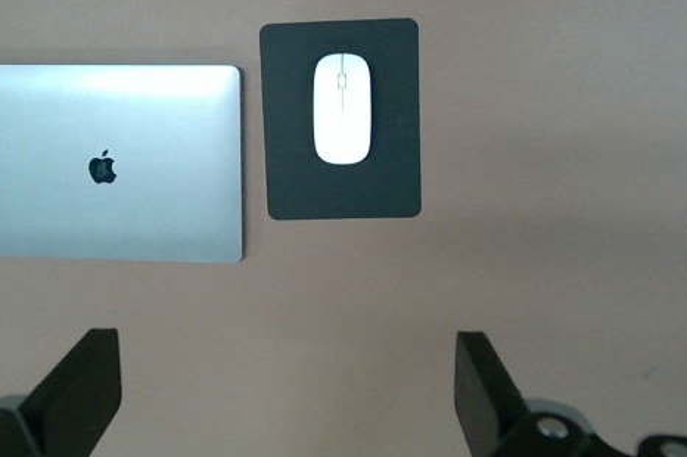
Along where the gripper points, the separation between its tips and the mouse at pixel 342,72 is 426 millimeters.
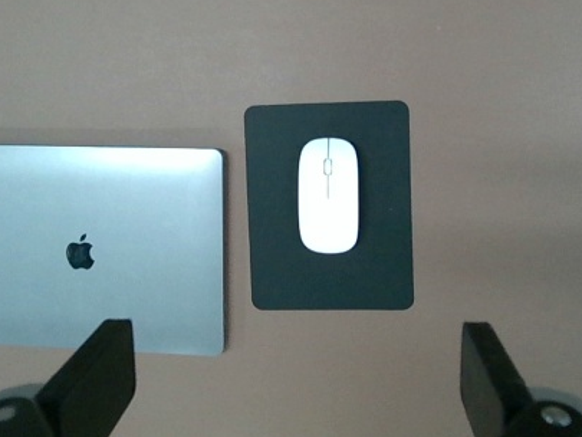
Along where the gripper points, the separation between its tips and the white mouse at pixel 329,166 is 376 millimeters.
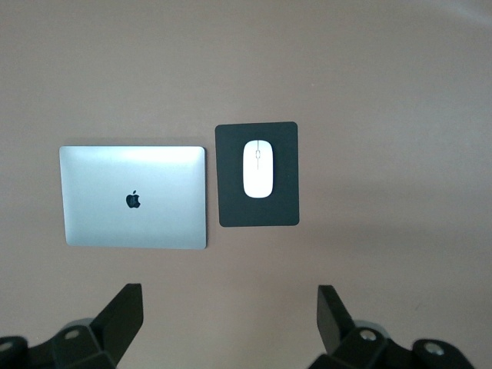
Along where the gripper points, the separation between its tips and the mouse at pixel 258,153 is 426 millimeters.
